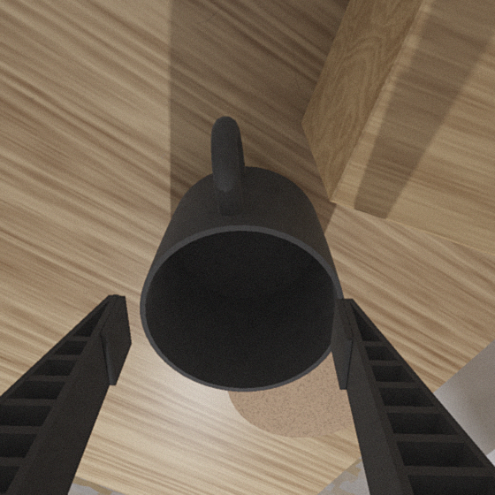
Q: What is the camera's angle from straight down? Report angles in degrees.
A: 29 degrees
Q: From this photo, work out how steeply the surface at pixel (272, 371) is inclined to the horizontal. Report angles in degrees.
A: 90 degrees
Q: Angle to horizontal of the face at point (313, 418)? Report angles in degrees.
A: 0 degrees
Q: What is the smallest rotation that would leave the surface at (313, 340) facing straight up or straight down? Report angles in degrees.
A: 90 degrees
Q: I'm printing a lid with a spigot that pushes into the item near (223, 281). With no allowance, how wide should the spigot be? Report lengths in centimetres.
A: 7.7 cm
